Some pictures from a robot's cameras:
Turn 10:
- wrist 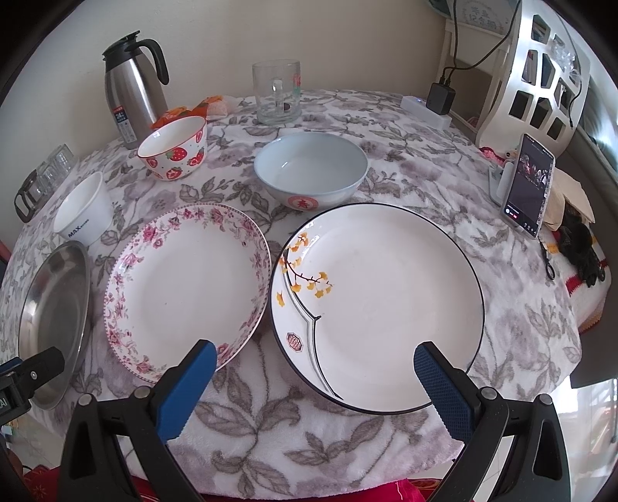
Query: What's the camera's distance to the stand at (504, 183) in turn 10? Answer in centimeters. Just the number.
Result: 24.3
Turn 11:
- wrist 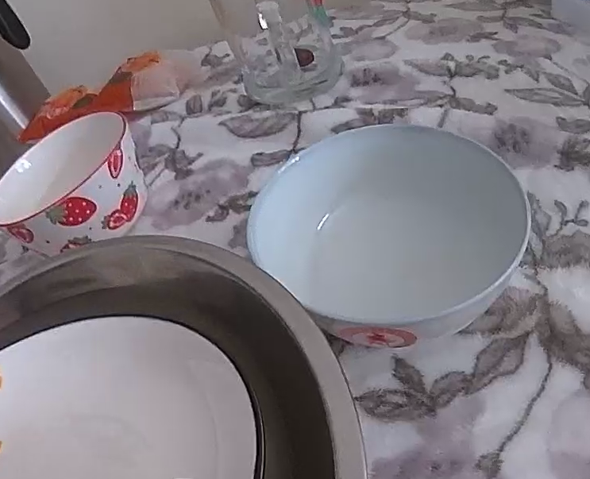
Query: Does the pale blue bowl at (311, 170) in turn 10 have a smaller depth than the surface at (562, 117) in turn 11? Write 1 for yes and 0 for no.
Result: 1
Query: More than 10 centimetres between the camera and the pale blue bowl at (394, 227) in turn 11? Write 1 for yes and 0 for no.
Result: 1
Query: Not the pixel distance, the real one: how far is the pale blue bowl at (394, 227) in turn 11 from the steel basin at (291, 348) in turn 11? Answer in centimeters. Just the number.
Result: 9.5
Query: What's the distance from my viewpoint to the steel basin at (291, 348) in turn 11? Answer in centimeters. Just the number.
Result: 15.1
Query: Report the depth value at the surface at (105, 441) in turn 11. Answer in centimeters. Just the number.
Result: 16.1
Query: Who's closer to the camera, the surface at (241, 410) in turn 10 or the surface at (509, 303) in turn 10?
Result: surface at (241, 410) in turn 10
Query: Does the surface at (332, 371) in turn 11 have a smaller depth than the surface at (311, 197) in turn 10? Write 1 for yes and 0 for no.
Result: 1
